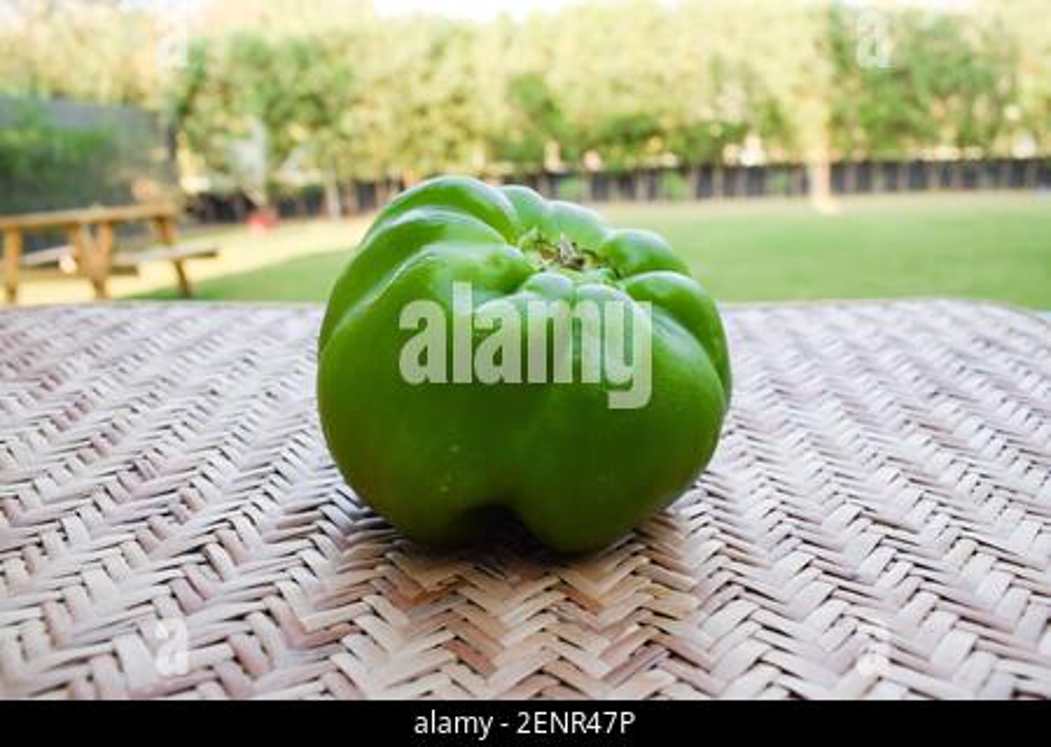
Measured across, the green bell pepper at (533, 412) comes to 9 cm.
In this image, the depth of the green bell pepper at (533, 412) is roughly 34 cm.
